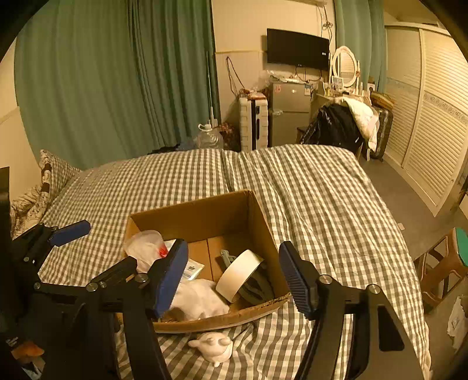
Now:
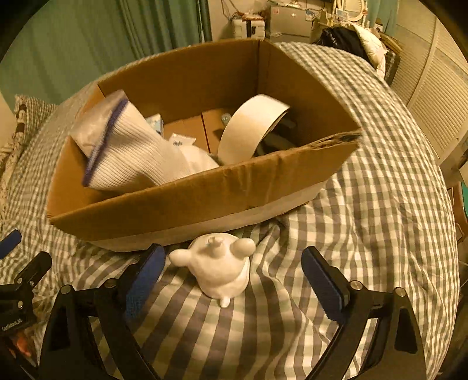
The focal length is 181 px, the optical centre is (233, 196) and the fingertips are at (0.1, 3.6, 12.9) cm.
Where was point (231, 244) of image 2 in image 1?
[218, 340]
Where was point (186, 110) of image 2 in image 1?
[195, 237]
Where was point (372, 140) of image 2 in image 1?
[338, 253]
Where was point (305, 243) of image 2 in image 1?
[267, 336]
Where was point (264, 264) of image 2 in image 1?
[242, 346]
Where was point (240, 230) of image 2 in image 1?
[228, 328]
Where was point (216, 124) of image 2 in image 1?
[217, 252]
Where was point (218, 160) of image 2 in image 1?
[216, 291]
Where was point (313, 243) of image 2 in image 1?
[273, 336]
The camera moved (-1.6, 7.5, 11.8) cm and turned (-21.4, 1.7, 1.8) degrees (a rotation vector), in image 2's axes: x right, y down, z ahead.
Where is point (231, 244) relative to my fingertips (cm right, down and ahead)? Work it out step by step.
Match in image 1: (218, 340)
Lens distortion: too large to triangulate
Depth ≈ 11.3 cm
Right of the camera = (x − centre x) × depth / focal length = (231 − 233) × 11.3 / 181 = -0.1 cm
Down from the camera = (y − centre y) × depth / focal length = (244 − 196) × 11.3 / 181 = 3.0 cm
Offset = (right, down, depth) − fingertips = (-0.1, 3.0, 11.3) − (0.1, 3.6, 12.9) = (-0.2, -0.6, -1.6) cm
Between the fingers? yes
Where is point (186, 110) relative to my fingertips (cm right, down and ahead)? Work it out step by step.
Match in image 1: (195, 237)
Lens distortion: too large to triangulate
Depth ≈ 23.4 cm
Right of the camera ≈ -6.9 cm
Down from the camera ≈ -12.4 cm
Offset = (right, down, depth) − fingertips = (-6.9, -12.4, 23.4) − (0.1, 3.6, 12.9) = (-7.0, -16.0, 10.5) cm
Between the fingers? no
